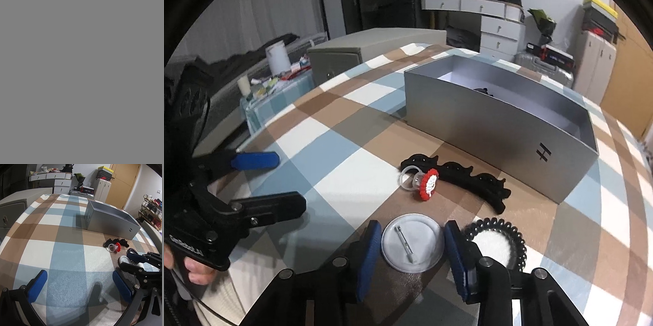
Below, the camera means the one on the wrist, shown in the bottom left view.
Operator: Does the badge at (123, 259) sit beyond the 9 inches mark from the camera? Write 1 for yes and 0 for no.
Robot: 0
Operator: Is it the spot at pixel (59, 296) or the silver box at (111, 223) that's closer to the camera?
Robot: The spot at pixel (59, 296)
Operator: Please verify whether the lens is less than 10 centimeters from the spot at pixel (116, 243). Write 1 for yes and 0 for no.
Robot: 0
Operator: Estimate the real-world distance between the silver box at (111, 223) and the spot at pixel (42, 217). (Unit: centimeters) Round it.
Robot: 21 centimeters
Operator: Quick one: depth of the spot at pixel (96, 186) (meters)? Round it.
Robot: 1.26 meters
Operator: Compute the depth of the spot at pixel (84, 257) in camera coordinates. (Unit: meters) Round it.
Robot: 0.15 meters
